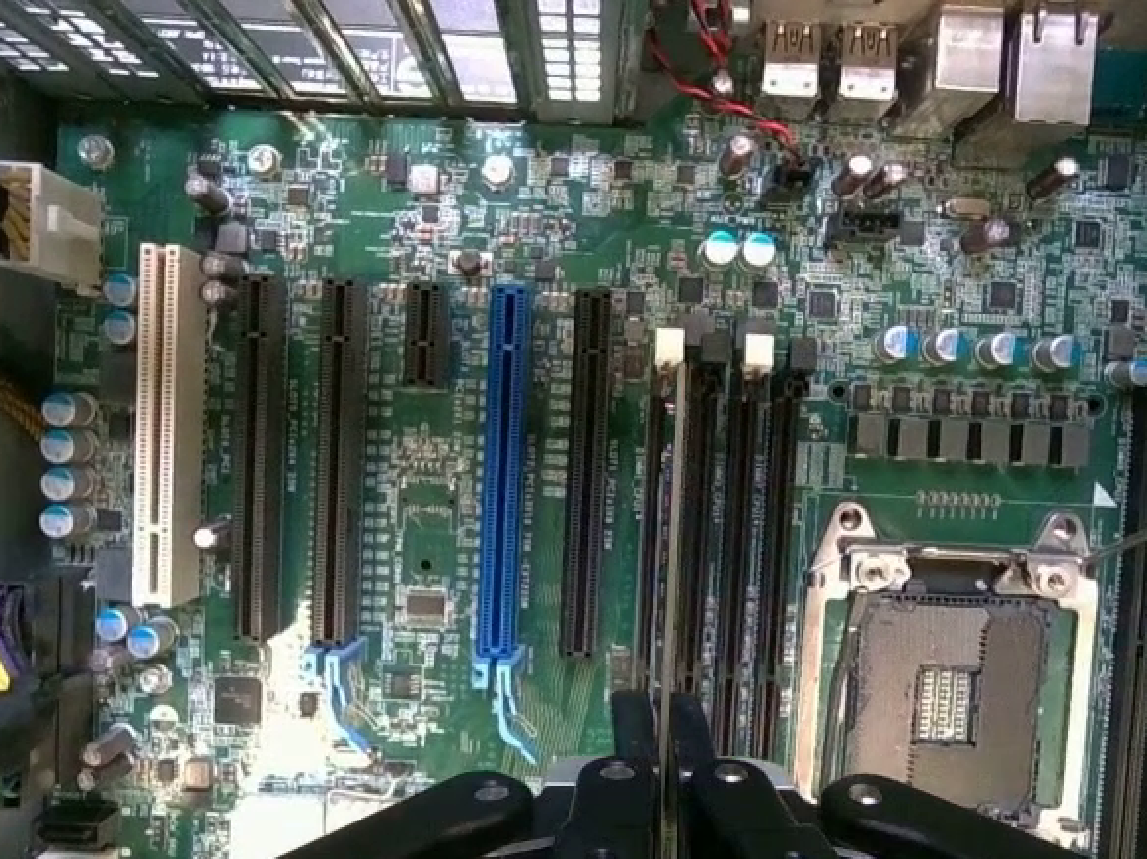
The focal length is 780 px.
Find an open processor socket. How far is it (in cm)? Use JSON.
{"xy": [942, 692], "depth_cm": 19.9}
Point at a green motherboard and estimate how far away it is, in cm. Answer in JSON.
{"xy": [401, 196], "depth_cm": 19.3}
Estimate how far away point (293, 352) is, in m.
0.195
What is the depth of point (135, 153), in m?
0.191
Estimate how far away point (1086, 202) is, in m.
0.195
